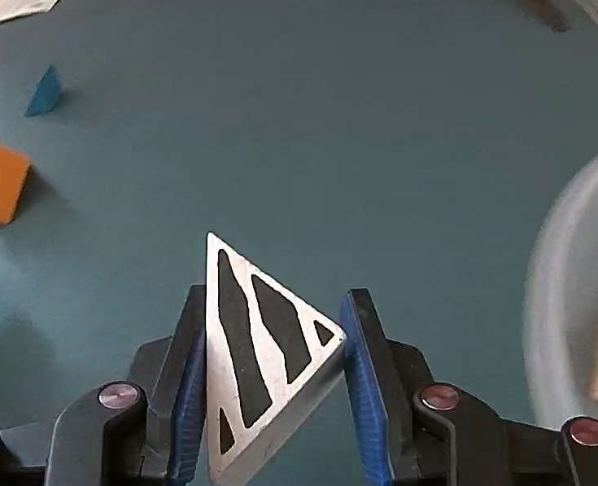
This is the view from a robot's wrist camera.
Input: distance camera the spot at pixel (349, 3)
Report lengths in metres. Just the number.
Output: 0.386
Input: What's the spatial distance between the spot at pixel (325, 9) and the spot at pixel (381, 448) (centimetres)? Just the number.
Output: 38.2
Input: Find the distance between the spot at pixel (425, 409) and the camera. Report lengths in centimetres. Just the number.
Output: 8.1
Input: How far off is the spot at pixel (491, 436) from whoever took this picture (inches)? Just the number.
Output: 2.9
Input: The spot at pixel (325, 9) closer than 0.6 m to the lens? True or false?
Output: True.
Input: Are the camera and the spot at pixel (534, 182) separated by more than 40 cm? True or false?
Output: False.
